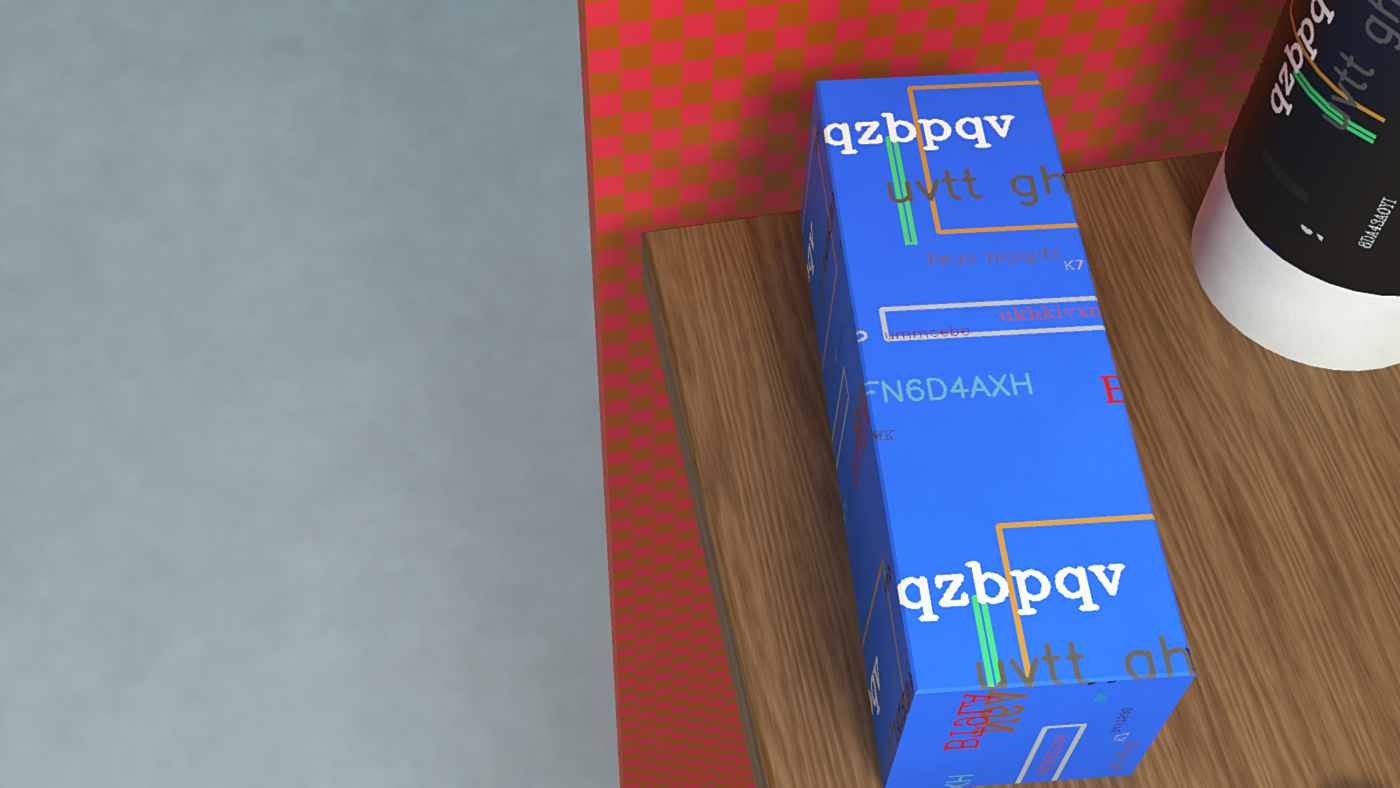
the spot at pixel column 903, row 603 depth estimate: 41.5 centimetres
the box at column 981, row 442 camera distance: 44.1 centimetres
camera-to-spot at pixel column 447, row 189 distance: 162.8 centimetres
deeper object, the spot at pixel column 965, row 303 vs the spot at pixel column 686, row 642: The spot at pixel column 686, row 642
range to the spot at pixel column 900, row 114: 50.5 centimetres
